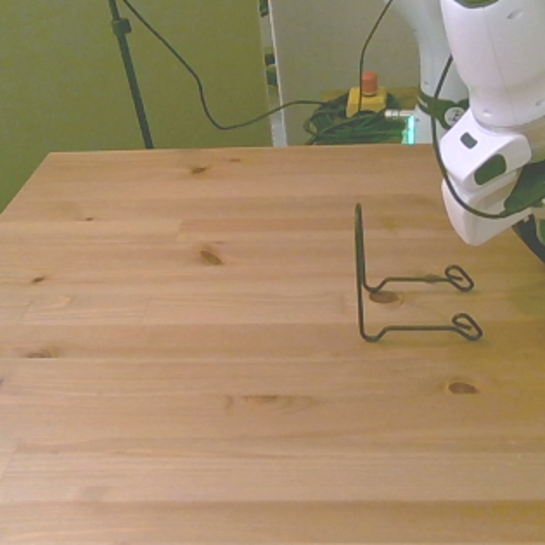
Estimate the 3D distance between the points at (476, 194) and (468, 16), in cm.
16.7
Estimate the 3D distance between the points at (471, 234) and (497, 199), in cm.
4.1
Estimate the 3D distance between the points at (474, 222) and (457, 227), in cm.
2.1
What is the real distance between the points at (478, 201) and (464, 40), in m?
0.16
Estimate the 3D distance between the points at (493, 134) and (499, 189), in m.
0.07
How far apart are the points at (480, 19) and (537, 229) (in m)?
0.26
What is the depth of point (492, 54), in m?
0.53
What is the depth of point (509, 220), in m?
0.66
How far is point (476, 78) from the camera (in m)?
0.56
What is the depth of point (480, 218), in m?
0.64
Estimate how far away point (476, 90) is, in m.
0.57
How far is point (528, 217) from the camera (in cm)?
67.7
